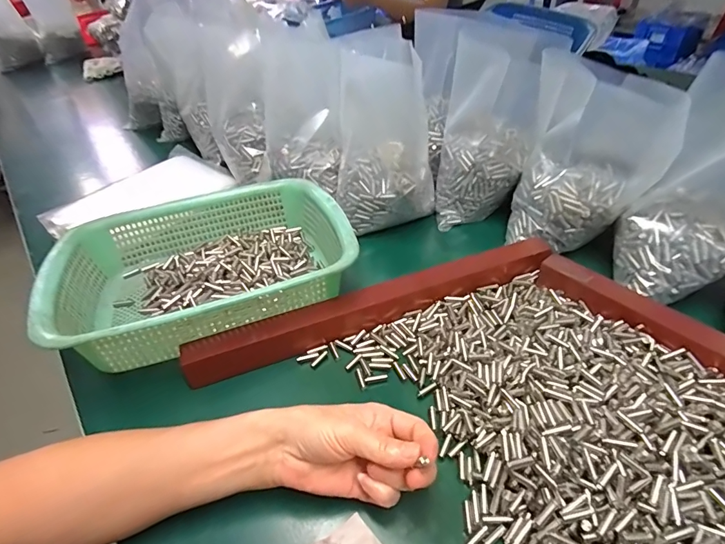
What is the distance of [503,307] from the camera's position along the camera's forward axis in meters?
0.431

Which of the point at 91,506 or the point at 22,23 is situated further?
the point at 22,23

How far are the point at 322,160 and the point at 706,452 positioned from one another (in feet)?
1.640

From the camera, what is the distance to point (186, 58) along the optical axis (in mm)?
668

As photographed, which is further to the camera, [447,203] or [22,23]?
[22,23]

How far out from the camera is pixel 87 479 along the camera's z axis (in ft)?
0.886

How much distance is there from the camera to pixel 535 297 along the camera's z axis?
0.432 meters

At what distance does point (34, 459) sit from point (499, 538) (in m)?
0.326

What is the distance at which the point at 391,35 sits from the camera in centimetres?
50.0

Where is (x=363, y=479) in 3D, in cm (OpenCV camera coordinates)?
(0.0, 14.2, 27.9)

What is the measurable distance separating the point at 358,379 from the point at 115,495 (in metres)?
0.200

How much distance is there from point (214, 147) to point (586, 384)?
67.8 centimetres

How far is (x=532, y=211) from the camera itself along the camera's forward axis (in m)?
0.480

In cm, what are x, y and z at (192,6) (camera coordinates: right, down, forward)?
(-31.7, -49.6, 75.7)

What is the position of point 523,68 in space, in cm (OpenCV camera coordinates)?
(20.3, -25.7, 51.2)

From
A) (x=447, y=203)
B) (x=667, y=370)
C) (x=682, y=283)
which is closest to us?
(x=667, y=370)

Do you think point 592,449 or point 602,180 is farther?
point 602,180

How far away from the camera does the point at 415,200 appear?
531mm

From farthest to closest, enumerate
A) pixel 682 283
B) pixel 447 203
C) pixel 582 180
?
1. pixel 447 203
2. pixel 582 180
3. pixel 682 283

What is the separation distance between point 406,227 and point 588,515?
38.9cm

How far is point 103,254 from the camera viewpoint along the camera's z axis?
1.578 feet

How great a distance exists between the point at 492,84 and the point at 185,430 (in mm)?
457

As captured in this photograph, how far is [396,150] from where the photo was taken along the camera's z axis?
566 millimetres
